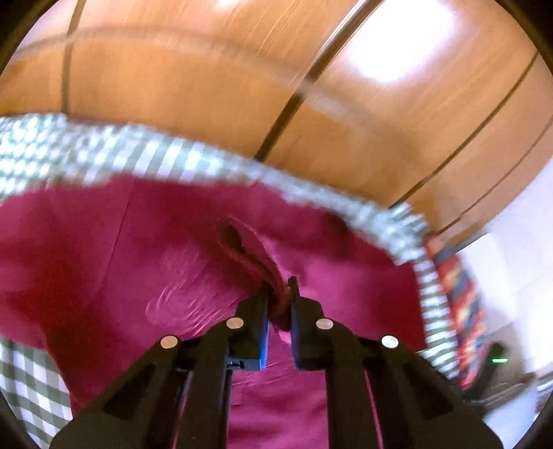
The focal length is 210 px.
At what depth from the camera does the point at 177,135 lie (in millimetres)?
304

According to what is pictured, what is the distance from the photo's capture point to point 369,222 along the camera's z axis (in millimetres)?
380

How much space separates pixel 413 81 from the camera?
0.806 ft

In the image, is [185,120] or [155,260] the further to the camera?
[185,120]

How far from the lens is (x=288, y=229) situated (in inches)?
9.35

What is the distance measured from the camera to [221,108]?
286 mm

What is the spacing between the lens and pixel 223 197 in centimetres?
20.5

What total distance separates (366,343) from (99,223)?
0.197 metres

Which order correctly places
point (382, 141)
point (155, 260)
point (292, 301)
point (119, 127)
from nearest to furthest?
point (292, 301) → point (155, 260) → point (119, 127) → point (382, 141)

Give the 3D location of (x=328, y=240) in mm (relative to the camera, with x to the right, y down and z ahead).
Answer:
(66, 10, 263)

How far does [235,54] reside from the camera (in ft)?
0.704

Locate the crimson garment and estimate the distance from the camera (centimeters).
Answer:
[145, 248], 14.2 centimeters

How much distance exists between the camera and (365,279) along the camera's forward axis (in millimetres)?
258

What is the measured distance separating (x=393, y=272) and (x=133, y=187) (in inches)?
13.71

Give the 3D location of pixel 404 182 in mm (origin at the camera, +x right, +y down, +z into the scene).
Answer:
(330, -128, 470)

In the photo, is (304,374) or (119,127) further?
(119,127)

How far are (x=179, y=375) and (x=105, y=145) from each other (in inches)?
10.30

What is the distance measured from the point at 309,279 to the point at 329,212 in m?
0.116
